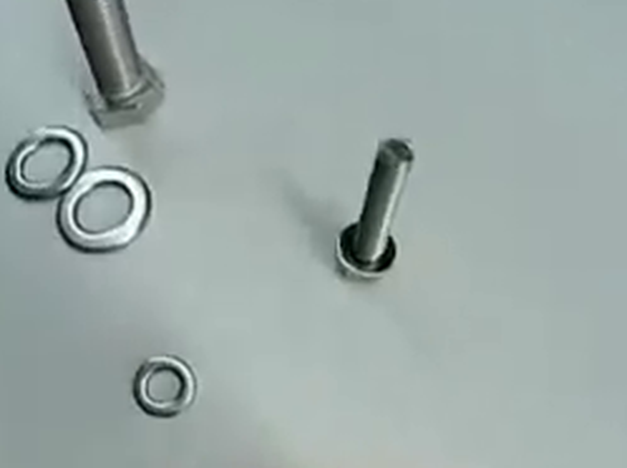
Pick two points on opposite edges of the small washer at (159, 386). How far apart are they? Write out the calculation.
Actual size ≈ 2.0 cm
Edge pixels: (132, 386), (195, 386)
Apparent size = 195 − 132 = 63 px
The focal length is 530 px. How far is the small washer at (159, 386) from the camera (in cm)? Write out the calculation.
Depth = focal length × actual size ÷ apparent size = 530 × 2.0 ÷ 63 = 16.8 cm
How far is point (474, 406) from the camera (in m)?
0.151
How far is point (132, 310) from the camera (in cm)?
17.1
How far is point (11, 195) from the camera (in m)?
0.196
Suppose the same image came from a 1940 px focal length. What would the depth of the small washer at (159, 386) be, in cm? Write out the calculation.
Depth = focal length × actual size ÷ apparent size = 1940 × 2.0 ÷ 63 = 61.6 cm
